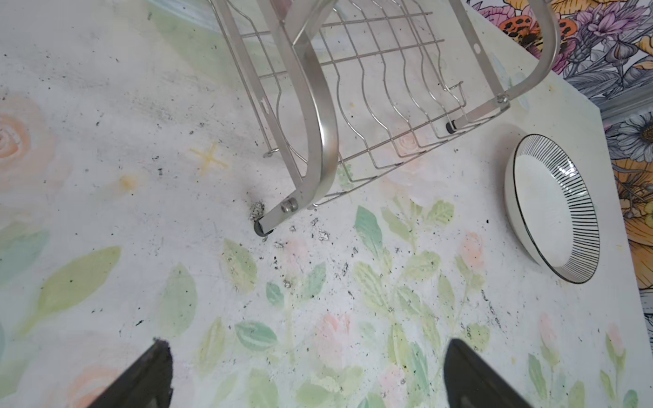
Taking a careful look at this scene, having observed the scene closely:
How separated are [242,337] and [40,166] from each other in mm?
181

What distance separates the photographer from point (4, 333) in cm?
17.9

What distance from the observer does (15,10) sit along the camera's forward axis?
211 mm

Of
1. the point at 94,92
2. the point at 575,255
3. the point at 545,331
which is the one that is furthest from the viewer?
the point at 575,255

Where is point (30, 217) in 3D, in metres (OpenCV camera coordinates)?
(-0.192, 0.008, 0.194)

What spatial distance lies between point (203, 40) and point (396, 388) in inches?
13.97

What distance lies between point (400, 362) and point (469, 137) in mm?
307

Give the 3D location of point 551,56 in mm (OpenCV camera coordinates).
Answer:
(228, -141, 322)

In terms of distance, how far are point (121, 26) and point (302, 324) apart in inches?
11.05

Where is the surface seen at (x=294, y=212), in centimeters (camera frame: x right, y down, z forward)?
(-2.1, 0.5, 20.0)

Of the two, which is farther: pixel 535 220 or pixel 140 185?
pixel 535 220

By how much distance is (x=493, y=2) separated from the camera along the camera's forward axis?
1.835 feet

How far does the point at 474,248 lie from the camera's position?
40.9 cm

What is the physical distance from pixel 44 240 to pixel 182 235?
8.3 cm

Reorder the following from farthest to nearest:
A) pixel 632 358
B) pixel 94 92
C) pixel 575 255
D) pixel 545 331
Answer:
pixel 632 358
pixel 575 255
pixel 545 331
pixel 94 92

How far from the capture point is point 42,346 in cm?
18.6

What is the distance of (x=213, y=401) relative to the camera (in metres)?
0.23

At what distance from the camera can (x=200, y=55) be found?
277mm

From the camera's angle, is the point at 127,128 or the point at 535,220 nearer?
the point at 127,128

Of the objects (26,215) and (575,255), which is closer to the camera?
(26,215)

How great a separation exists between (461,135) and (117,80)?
0.42 m

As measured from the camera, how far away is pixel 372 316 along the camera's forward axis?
31.0 centimetres

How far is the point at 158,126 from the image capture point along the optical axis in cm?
24.5
